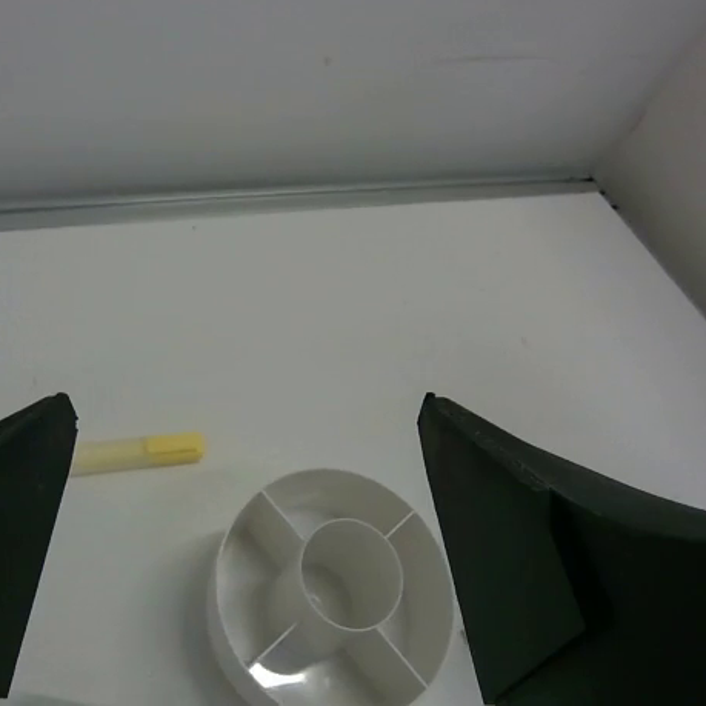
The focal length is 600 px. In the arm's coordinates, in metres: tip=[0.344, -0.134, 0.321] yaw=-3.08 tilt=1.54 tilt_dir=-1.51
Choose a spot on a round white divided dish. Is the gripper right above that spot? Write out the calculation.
Round white divided dish: at (349, 632)
Spot straight below the gripper: (165, 660)
Error right in the picture: about 0.090 m
Error up in the picture: about -0.005 m (measured in the arm's xy plane; from this camera angle, the point appears above the landing spot)
Picture right, in the arm's axes = (cos(yaw), sin(yaw)) = (cos(-3.08), sin(-3.08)) = (-0.998, -0.062)
Picture up, in the arm's axes = (-sin(yaw), cos(yaw)) = (0.062, -0.998)
Move = error right * picture right + error up * picture up = 0.090 * (-0.998, -0.062) + (-0.005) * (0.062, -0.998) = (-0.090, -0.001) m
Target = tip + move = (0.344, -0.134) + (-0.090, -0.001) = (0.254, -0.135) m
Length of the move = sqrt((-0.090)^2 + (-0.001)^2) = 0.090 m
Lined up (within 0.02 m)? 0.090 >= 0.02, so no
